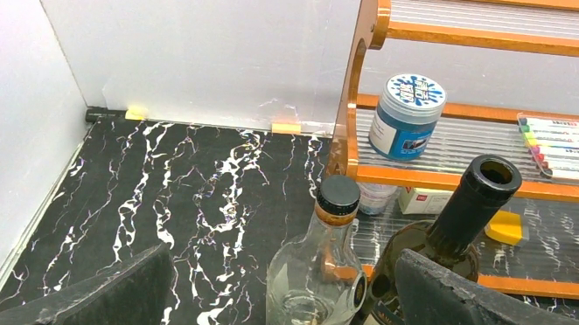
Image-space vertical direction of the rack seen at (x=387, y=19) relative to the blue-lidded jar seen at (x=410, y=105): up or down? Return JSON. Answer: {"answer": "up"}
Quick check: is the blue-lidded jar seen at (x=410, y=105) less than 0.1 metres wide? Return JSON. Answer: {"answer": true}
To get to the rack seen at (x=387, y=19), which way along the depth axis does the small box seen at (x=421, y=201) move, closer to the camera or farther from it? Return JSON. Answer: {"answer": "closer"}
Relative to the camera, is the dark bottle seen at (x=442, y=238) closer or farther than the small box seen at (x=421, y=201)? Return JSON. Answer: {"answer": "closer"}
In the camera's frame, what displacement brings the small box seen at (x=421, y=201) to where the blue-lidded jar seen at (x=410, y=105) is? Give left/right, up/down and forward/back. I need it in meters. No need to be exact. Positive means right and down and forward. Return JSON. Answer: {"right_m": -0.06, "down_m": -0.09, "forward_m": -0.15}
